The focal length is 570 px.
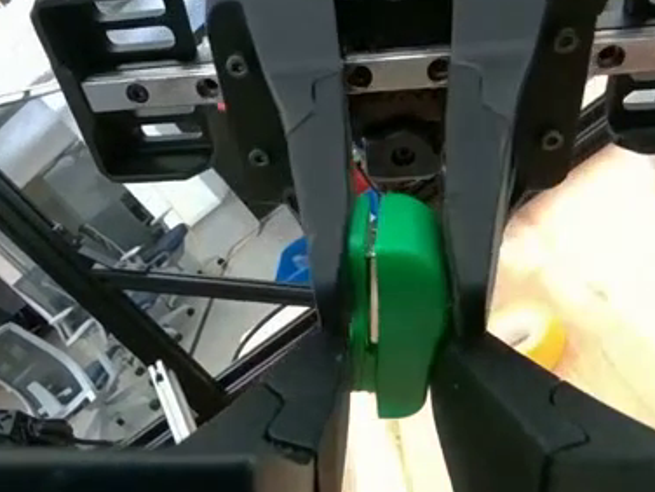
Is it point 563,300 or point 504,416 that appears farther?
point 563,300

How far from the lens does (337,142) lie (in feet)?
0.333

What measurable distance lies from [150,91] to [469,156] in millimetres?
97

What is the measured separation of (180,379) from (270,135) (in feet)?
1.908

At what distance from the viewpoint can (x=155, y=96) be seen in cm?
15.4

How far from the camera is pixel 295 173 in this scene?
0.102m

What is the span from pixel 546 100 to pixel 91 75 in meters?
0.121

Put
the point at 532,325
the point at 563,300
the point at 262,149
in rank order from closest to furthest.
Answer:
the point at 262,149, the point at 532,325, the point at 563,300

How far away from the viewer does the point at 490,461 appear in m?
0.073

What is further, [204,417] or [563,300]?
[204,417]

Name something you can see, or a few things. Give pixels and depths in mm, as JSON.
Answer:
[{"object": "silvery strip", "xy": [399, 72], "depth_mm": 143}]

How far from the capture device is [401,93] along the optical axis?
0.501 ft

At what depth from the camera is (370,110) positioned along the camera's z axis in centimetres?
15.9

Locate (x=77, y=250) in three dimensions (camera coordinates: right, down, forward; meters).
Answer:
(-0.273, 0.005, 0.613)

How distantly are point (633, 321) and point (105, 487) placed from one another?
0.412 meters

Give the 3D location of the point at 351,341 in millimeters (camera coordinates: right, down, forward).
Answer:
(4, 16, 96)

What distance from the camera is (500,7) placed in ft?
0.368

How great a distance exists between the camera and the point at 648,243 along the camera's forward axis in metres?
0.427
